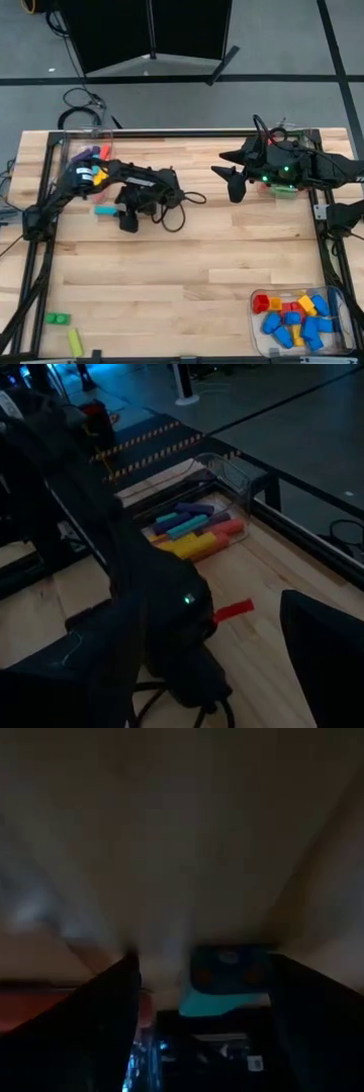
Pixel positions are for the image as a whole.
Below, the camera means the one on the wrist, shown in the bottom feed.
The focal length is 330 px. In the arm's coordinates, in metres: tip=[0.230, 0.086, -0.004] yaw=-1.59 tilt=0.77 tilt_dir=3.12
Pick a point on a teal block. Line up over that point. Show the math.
Teal block: at (229, 976)
Where the gripper would land: (211, 969)
Gap right in the image ≈ 0.004 m
Gap up in the image ≈ 0.013 m (as if seen from straight overhead; perspective puts the point's pixel below the landing spot)
Image right, in the arm's axes = (cos(yaw), sin(yaw)) = (cos(-1.59), sin(-1.59)) = (-0.019, -1.000)
Image up, in the arm's axes = (-sin(yaw), cos(yaw)) = (1.000, -0.019)
Move = gap right × image right + gap up × image up = 0.004 × (-0.019, -1.000) + 0.013 × (1.000, -0.019) = (0.013, -0.004) m
New position = tip + move = (0.230, 0.086) + (0.013, -0.004) = (0.243, 0.082) m
Distance to move = √(0.013² + (-0.004)²) = 0.014 m
Lined up already (within 0.02 m)? 0.014 < 0.02, so yes
